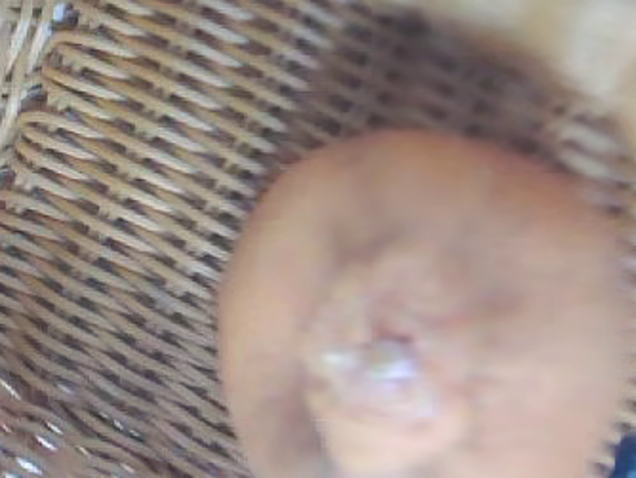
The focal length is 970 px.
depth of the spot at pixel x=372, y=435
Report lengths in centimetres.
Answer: 16.7 cm.
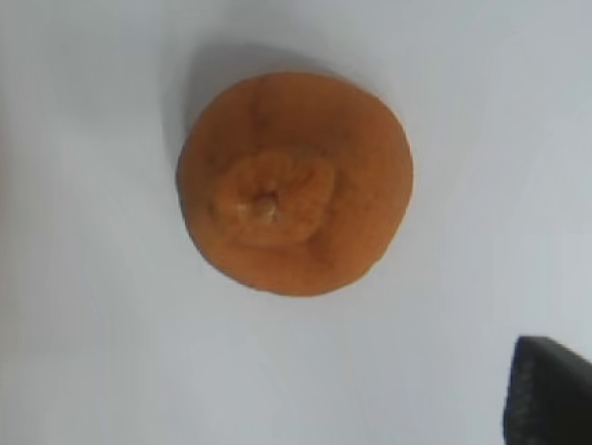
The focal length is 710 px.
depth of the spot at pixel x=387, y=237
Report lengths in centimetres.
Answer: 24.9 cm.
